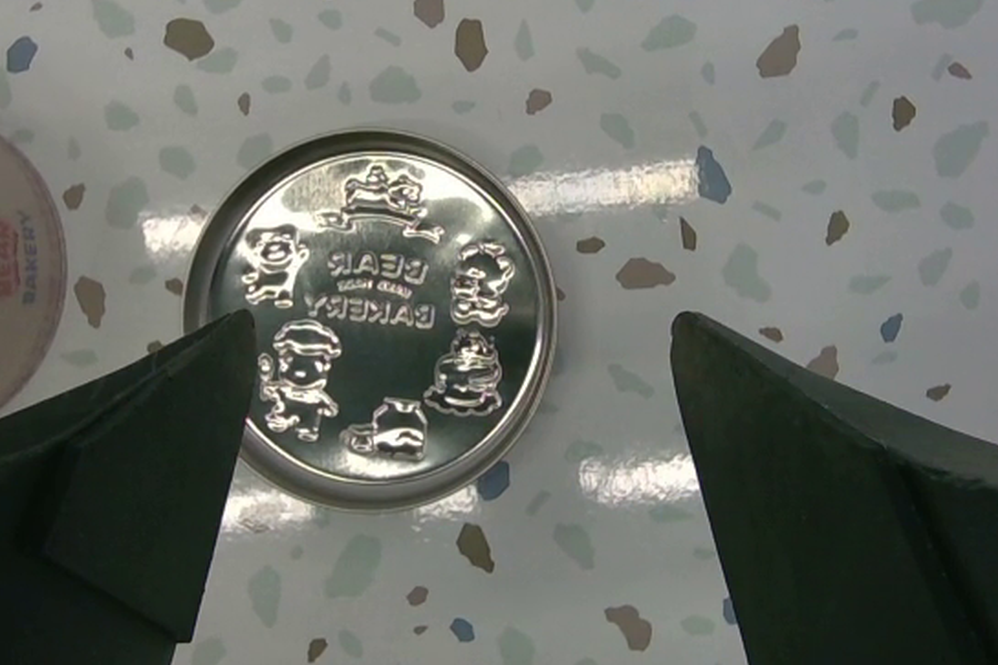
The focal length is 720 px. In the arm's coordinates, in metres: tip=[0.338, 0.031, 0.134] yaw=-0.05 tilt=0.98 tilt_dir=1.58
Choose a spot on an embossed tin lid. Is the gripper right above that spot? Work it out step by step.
Embossed tin lid: pixel (387, 268)
Where the gripper would land: (494, 325)
Gap right in the picture ≈ -0.040 m
Gap up in the picture ≈ 0.021 m
Picture right, in the arm's axes = (cos(yaw), sin(yaw)) = (cos(-0.05), sin(-0.05)) = (0.999, -0.050)
Picture up, in the arm's axes = (-sin(yaw), cos(yaw)) = (0.050, 0.999)
Move = gap right × picture right + gap up × picture up = -0.040 × (0.999, -0.050) + 0.021 × (0.050, 0.999) = (-0.039, 0.023) m
New position = tip + move = (0.338, 0.031) + (-0.039, 0.023) = (0.299, 0.054) m
Length of the move = √((-0.039)² + 0.023²) = 0.045 m
Lined up (within 0.02 m)? 0.045 ≥ 0.02, so no
